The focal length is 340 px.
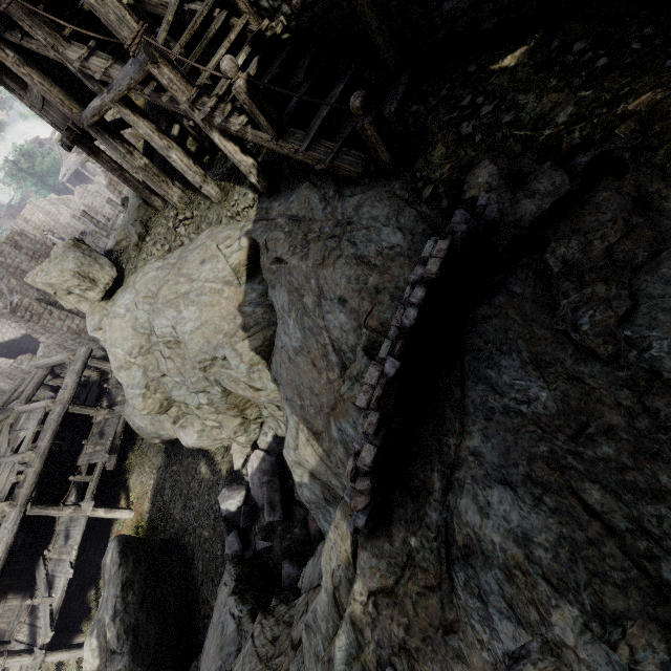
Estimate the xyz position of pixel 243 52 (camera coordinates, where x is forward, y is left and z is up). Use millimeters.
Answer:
(6156, 1683, 5185)

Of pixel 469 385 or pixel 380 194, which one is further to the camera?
pixel 380 194

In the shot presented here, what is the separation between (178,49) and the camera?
242 inches

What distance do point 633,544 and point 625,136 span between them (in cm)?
388

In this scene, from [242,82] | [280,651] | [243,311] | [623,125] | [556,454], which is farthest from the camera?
[243,311]

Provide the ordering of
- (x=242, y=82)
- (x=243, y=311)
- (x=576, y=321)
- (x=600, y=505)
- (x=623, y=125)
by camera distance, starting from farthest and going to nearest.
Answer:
(x=243, y=311) → (x=242, y=82) → (x=623, y=125) → (x=576, y=321) → (x=600, y=505)

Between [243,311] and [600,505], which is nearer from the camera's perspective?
[600,505]

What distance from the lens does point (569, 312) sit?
9.76ft

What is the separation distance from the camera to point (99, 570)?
15.6 metres

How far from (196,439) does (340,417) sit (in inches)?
364

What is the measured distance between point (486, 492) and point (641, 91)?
4.40 m

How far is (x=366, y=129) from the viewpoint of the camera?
191 inches

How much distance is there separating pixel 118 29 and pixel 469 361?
7104 mm

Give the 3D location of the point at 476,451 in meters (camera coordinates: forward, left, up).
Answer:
(3.02, -1.27, -1.04)

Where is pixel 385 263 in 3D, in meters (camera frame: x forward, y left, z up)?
(4.70, -0.70, 1.01)

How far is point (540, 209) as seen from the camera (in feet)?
11.4

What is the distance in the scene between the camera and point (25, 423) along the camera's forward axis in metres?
14.8

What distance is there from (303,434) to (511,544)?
367 cm

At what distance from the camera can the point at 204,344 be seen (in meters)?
8.52

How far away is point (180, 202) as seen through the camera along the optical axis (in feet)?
34.9

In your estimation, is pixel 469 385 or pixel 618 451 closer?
pixel 618 451

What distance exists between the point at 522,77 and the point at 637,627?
582 cm

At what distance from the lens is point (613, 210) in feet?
10.6
